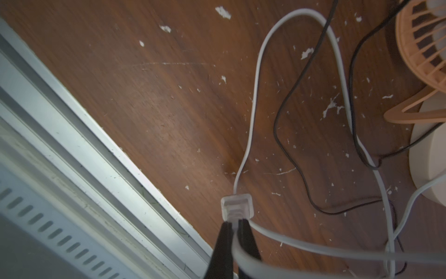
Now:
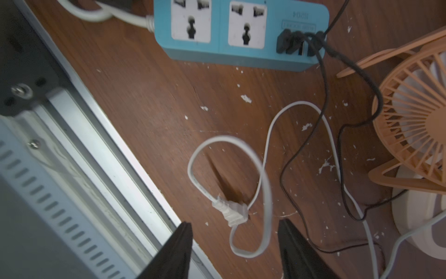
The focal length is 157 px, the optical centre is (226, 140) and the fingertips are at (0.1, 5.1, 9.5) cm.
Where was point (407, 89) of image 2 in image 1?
out of view
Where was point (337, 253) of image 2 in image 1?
[344, 213]
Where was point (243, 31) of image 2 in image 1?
out of view
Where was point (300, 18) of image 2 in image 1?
out of view
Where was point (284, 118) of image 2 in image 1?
[277, 41]
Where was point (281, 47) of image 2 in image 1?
out of view
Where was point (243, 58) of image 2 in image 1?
out of view
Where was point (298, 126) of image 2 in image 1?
[296, 53]
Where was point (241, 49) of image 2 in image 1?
out of view
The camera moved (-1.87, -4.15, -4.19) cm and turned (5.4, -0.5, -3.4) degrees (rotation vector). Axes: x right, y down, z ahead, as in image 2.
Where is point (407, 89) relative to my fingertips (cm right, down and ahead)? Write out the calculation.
In image 1: out of view, so can't triangulate
Depth: about 14.1 cm
Right of the camera: about 16.4 cm
Down from the camera: about -4.3 cm
From the fingertips = (right, down, depth) - fingertips = (16.4, -4.3, 14.1) - (0.1, 5.1, 9.5) = (16.3, -9.4, 4.6) cm
Between the fingers? no
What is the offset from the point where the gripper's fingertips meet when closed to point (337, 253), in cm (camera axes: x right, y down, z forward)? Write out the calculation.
In image 1: (344, 213)
Lens distortion: small, but non-square pixels can throw off triangulation
Depth: about 23.0 cm
Right of the camera: about 16.4 cm
Down from the camera: about 15.5 cm
From the fingertips = (right, down, depth) - fingertips = (16.4, 15.5, 23.0) - (0.1, 5.1, 9.5) = (16.3, 10.4, 13.5) cm
Between the fingers? no
